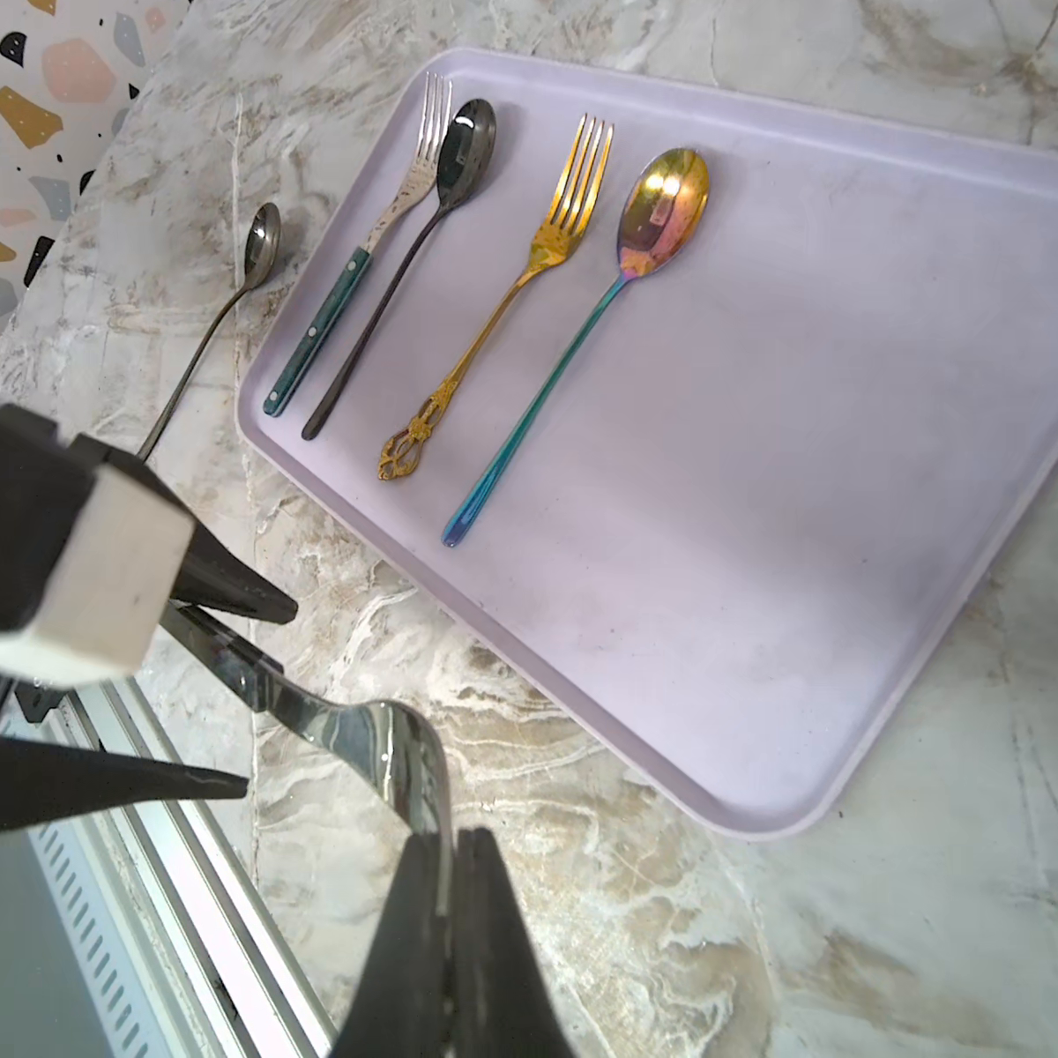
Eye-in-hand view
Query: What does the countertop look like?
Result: It has a marble-like pattern in grey and white with brownish veins.
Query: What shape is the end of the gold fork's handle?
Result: It flares into an ornate, openwork loop design.
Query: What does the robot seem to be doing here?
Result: Sorting cutlery onto a tray
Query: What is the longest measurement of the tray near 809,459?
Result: about 39.3 cm
